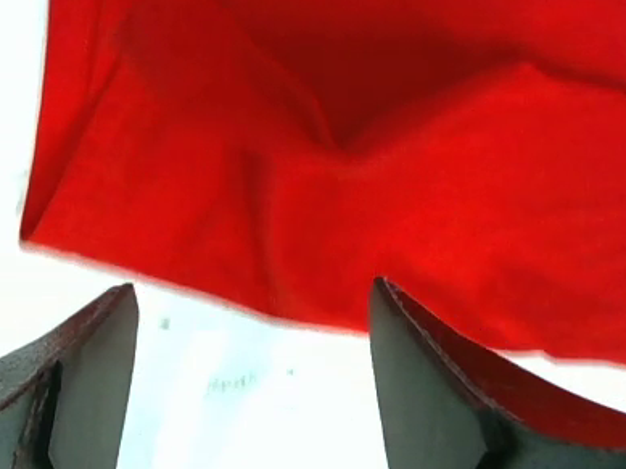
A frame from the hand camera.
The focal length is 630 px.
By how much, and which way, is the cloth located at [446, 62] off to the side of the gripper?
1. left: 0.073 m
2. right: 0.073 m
2

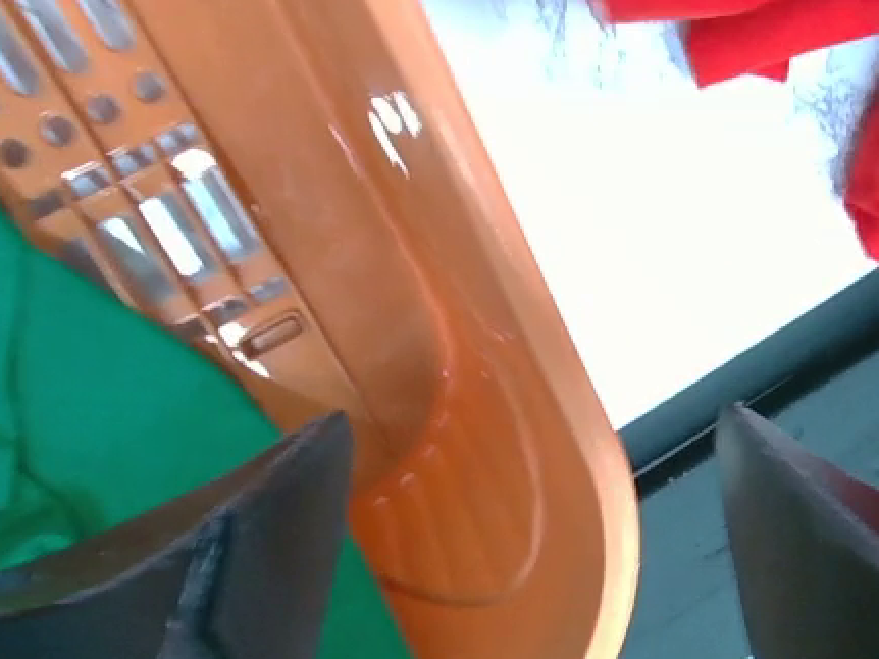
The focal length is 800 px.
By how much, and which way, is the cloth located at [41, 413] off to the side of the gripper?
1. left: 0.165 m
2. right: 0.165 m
1

